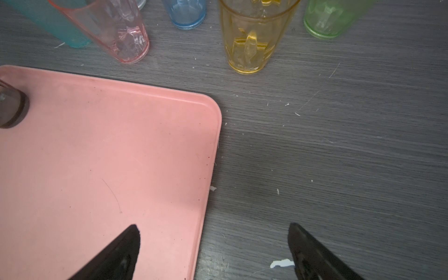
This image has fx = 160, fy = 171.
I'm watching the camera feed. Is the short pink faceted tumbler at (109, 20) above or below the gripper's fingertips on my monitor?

Above

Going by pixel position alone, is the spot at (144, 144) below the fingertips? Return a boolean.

False

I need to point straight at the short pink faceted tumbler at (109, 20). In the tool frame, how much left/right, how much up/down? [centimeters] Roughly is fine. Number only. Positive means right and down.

(-12, -12)

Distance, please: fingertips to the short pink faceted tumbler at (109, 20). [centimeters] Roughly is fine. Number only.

24

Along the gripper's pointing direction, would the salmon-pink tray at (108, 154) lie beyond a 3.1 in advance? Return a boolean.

True

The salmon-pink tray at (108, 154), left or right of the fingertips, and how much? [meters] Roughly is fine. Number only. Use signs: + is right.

-0.14

